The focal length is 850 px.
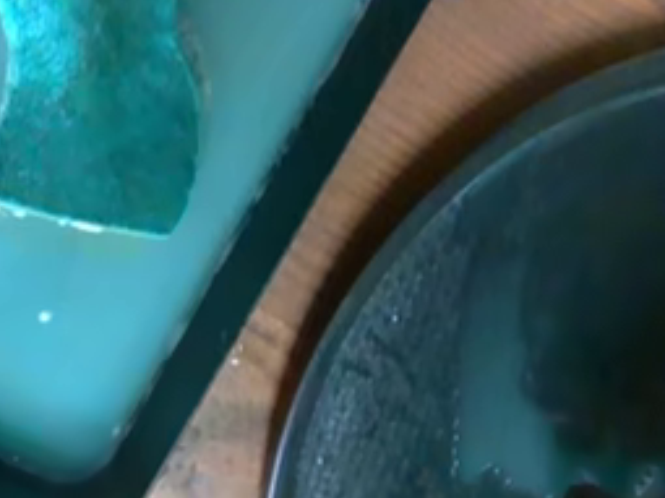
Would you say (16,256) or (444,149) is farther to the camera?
(444,149)

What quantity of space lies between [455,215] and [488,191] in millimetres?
15

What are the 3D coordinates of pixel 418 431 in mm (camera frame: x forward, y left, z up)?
(324, -31, -68)

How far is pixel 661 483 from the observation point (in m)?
0.36

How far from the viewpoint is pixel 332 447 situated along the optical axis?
0.31 m

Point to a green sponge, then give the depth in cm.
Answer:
(92,19), 23.8 cm

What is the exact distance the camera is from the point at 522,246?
32.2cm

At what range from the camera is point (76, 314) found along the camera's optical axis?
0.894 ft

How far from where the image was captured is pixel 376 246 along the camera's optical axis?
1.014 ft

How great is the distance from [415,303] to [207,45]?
0.12 meters

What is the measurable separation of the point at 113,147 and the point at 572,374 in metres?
0.20

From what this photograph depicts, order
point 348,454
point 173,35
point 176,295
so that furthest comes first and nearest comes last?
point 348,454 > point 176,295 > point 173,35

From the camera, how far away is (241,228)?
28.4 centimetres

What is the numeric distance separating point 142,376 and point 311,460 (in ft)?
0.23

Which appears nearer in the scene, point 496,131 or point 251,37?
point 251,37

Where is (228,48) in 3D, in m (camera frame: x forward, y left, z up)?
(0.272, 0.034, 0.065)

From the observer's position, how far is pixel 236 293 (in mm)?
277

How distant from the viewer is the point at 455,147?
1.022ft
